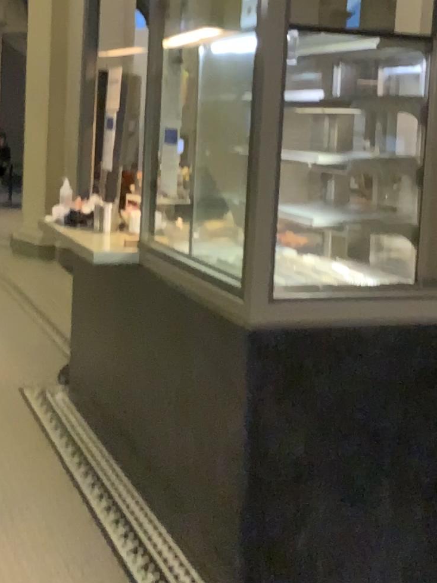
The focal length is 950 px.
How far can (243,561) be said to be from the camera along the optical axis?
3.14 m

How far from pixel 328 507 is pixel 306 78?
1675 mm

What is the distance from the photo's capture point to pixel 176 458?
3.58 m

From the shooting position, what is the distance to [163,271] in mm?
3558

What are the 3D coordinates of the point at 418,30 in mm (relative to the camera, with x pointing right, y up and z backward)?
(689, 900, -3231)

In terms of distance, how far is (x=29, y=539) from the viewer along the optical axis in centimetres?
352

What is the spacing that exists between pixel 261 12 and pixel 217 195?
61.8 inches

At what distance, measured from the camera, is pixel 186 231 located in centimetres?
394

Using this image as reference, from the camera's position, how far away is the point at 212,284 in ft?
10.6

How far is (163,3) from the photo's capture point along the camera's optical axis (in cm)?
384

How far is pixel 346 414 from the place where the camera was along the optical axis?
316cm

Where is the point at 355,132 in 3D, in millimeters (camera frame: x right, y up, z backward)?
(551, 637, -3798)

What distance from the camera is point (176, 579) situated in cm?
329

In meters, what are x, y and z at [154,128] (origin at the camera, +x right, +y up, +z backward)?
(-0.27, 0.68, -3.92)

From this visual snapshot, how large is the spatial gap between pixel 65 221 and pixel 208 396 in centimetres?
139
